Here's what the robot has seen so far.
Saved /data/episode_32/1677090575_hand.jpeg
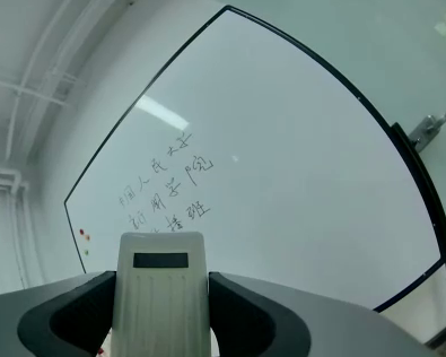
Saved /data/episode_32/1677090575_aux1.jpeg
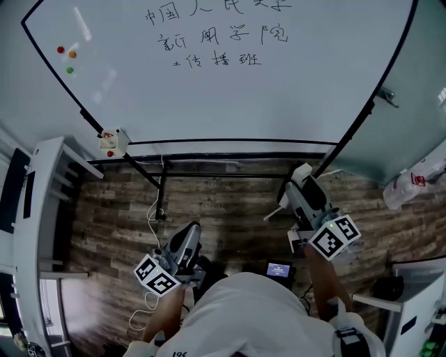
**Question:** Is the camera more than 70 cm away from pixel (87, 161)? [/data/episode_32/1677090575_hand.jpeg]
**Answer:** yes

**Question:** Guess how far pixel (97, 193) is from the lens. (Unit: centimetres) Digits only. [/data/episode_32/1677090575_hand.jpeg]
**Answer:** 58.2

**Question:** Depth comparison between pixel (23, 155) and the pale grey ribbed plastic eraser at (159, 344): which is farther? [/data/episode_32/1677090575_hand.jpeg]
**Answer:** pixel (23, 155)

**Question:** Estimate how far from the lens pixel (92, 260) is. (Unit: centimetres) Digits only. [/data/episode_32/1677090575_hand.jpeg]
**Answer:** 57.4

